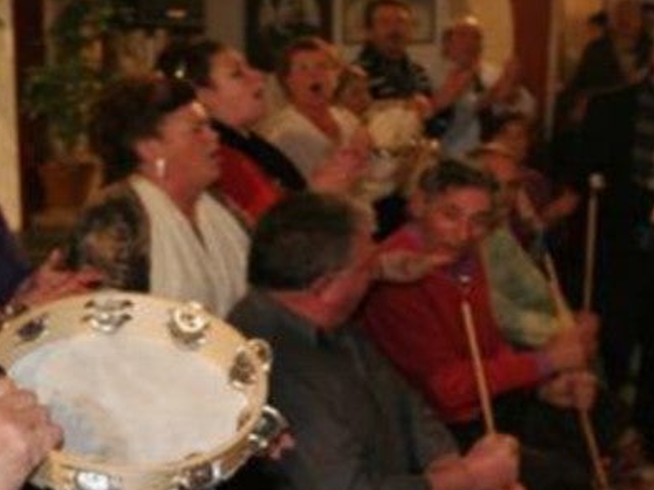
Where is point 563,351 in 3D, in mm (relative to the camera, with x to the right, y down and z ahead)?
(641, 294, 3575)

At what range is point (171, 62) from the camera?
167 inches

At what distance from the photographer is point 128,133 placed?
3291mm

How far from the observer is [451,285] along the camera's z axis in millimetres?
3491

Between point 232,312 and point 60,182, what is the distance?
13.3 ft

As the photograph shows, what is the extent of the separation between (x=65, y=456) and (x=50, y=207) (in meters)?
5.48

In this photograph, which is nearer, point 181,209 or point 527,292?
point 181,209

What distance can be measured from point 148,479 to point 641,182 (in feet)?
12.4

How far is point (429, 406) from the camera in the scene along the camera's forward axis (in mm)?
3412

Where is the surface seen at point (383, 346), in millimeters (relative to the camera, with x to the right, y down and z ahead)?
(148, 275, 3452)

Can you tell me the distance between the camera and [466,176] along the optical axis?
3.54m

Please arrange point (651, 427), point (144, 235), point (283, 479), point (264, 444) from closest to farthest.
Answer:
1. point (264, 444)
2. point (283, 479)
3. point (144, 235)
4. point (651, 427)

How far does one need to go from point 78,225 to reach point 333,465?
1.04 metres

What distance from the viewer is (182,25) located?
683cm

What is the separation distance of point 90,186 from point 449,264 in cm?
363

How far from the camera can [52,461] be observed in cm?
132

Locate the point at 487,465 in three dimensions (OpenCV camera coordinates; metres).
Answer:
(0.33, 0.46, 2.71)

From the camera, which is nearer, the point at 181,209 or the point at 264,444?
the point at 264,444

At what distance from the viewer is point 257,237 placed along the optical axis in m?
2.75

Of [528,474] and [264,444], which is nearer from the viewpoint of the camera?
[264,444]

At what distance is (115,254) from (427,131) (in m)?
3.36

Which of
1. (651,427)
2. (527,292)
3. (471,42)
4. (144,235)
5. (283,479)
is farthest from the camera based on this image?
(471,42)

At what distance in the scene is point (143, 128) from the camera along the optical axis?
3.27 meters
